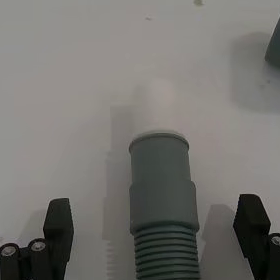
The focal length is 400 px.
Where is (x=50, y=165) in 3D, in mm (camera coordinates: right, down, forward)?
(-32, 9, 140)

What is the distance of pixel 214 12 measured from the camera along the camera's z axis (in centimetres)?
18.5

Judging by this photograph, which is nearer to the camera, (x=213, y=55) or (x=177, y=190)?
(x=177, y=190)

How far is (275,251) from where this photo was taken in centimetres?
12.5

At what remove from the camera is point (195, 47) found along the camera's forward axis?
17.4 cm

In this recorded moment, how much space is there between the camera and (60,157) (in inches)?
5.57

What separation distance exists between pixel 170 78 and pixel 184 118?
1.9 centimetres

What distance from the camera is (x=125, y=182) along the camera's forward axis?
0.140m

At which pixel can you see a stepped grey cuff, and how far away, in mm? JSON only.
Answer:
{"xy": [161, 166], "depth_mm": 119}

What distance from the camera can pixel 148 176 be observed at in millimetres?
118

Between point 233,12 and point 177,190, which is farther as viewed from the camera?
point 233,12

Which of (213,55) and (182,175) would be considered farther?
(213,55)

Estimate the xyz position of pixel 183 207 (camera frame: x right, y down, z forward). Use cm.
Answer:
(1.3, 2.0, 11.3)

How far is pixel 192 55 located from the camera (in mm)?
171

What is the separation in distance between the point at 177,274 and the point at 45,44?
0.346 feet

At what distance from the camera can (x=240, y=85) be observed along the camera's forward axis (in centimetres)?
16.7

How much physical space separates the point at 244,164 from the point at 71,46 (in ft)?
0.279

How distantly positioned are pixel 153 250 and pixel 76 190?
0.035 metres
